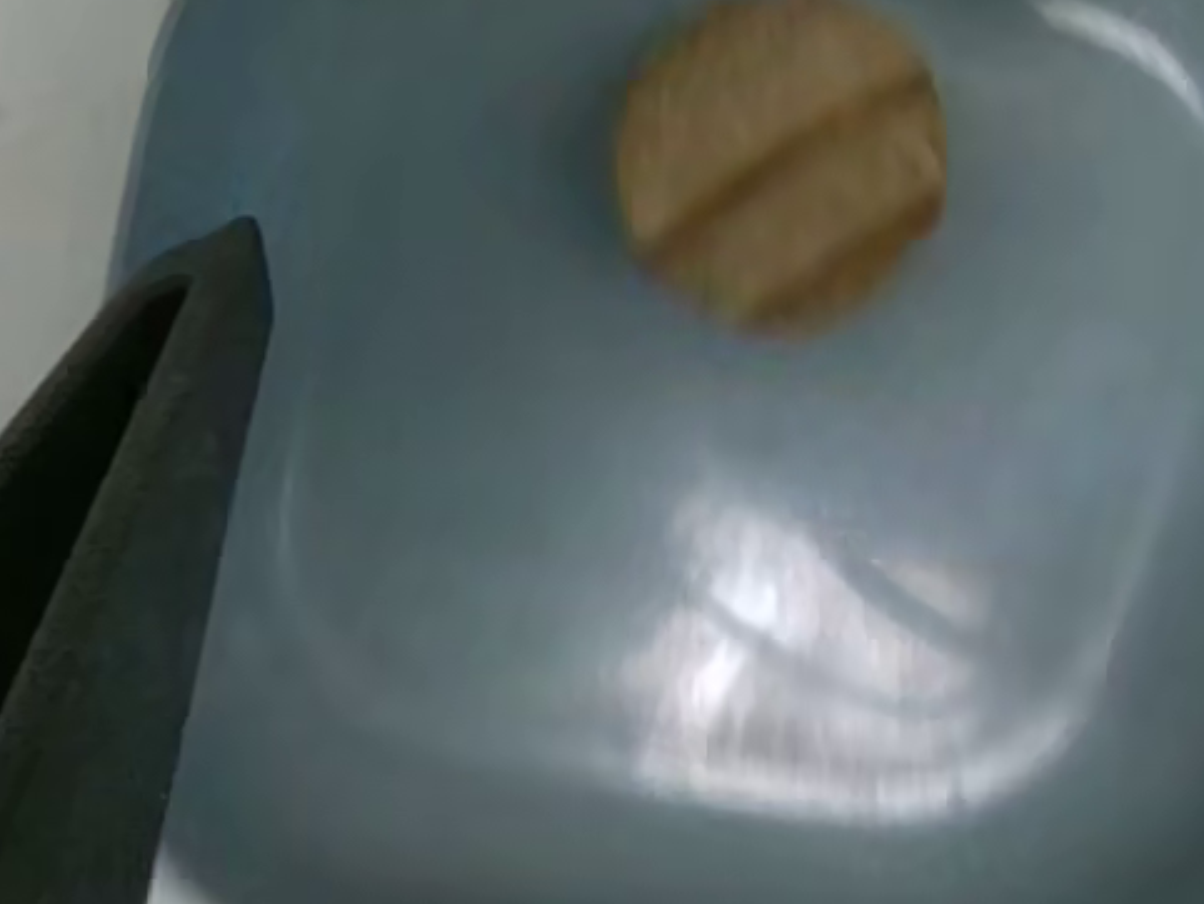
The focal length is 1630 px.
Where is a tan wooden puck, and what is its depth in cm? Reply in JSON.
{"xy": [783, 163], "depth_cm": 16.0}
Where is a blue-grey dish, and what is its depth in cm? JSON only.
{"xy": [830, 742], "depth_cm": 19.3}
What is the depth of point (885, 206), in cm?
16.3
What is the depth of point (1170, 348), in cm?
18.8
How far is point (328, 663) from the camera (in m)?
0.19
